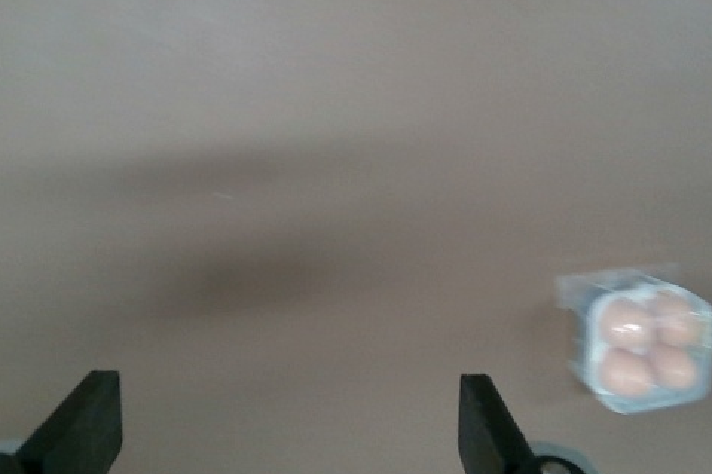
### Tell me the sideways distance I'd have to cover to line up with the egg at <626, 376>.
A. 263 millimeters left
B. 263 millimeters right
B. 263 millimeters right

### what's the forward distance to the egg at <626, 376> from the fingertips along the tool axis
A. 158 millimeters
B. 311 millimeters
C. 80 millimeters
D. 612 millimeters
B. 311 millimeters

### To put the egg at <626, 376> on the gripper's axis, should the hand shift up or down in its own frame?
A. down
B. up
A. down

